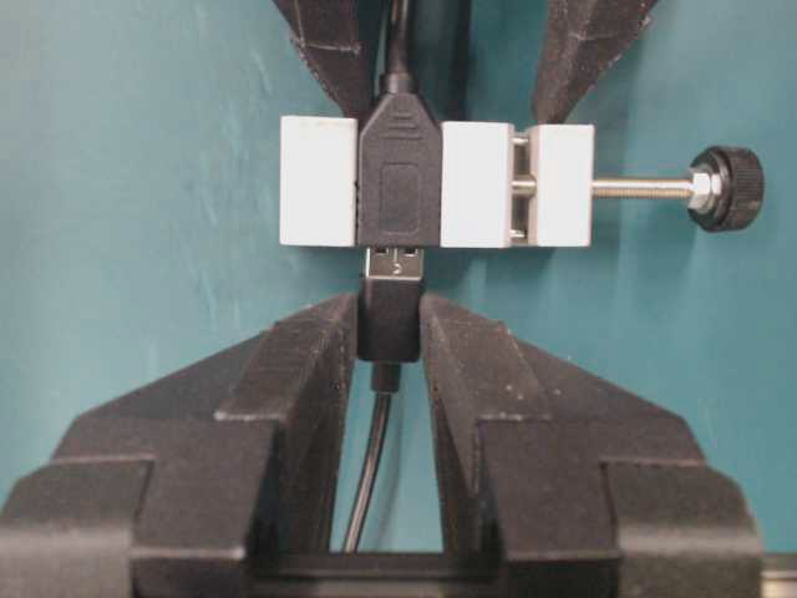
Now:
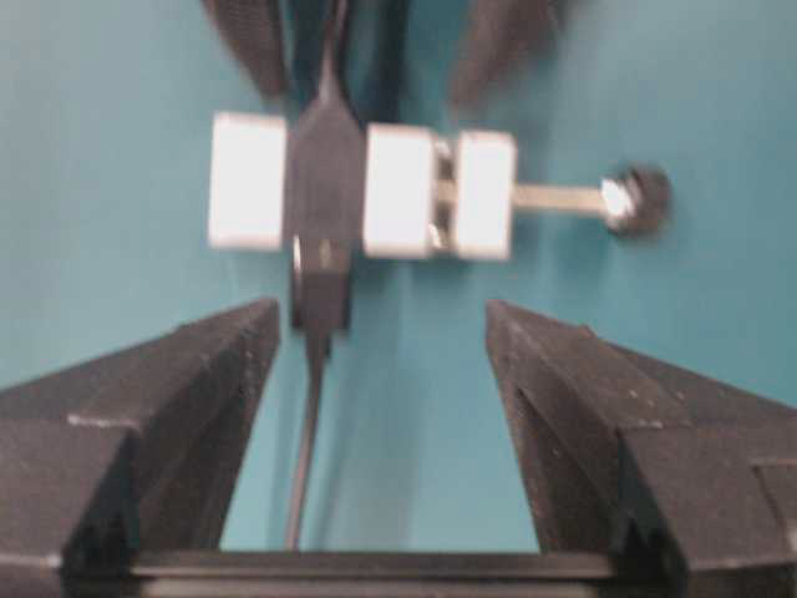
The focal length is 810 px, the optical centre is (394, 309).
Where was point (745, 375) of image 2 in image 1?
[776, 386]
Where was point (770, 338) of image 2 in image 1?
out of view
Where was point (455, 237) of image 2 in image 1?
moved
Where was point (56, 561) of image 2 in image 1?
on the gripper
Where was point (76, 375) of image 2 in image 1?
on the gripper
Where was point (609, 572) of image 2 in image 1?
on the gripper
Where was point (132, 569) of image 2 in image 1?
on the gripper
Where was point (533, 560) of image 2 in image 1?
on the gripper
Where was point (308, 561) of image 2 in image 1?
on the gripper
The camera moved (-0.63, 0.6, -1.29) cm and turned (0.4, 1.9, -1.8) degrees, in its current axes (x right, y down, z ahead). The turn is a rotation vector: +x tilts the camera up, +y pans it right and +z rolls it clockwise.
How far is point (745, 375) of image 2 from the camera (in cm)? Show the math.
In image 1: (776, 386)
Lens distortion: small
Corrected for the turn = (776, 386) rotated by (-0.4, -1.9, 1.8) degrees = (741, 402)
Shift in y = 402 - 375 = 27 px
Pixels from centre = 402 - 309 = 93 px
Depth = (focal length * move down - pixels from centre * move ahead) / shift = (810 * 0.6 - 93 * (-1.29)) / 27 = (486 - (-119.97)) / 27 = 605.97 / 27 = 22.4 cm
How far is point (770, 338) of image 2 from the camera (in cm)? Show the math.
In image 1: out of view, so can't triangulate
Depth ~ 22.5 cm
